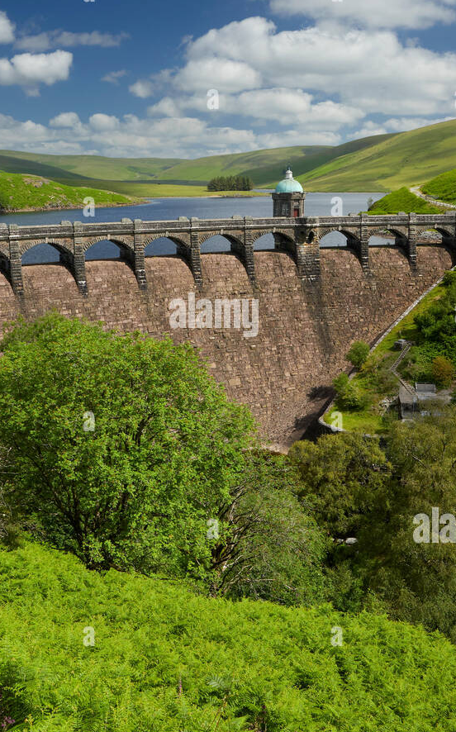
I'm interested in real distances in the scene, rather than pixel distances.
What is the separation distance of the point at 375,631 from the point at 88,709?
1188 centimetres

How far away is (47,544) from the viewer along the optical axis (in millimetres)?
21494

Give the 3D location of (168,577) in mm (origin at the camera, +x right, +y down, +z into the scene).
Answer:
(-2212, 7785, 22436)

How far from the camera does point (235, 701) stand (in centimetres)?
1260

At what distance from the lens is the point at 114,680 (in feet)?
38.0

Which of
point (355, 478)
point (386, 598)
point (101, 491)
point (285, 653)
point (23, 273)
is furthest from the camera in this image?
point (23, 273)

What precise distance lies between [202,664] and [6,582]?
5.94 meters

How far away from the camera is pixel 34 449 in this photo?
23.8 m

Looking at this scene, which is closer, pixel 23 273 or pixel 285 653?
pixel 285 653

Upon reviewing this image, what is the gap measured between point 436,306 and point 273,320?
19.4 metres

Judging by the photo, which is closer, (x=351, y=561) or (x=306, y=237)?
(x=351, y=561)

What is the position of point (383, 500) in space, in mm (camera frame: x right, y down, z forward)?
(8938, 7690, 35233)

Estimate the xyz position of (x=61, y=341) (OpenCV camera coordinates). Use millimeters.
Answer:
(-7295, -1083, 26366)

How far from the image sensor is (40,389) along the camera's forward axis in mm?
24199

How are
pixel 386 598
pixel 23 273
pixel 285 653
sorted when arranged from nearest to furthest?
pixel 285 653 < pixel 386 598 < pixel 23 273

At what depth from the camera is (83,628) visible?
566 inches

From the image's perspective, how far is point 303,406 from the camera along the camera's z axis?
64560mm

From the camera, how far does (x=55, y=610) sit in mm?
15395

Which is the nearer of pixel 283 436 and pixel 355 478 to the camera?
pixel 355 478

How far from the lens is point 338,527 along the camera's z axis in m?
39.4

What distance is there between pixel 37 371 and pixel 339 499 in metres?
22.8

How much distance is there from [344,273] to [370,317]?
20.2 ft

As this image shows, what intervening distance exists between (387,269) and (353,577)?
49.4 meters
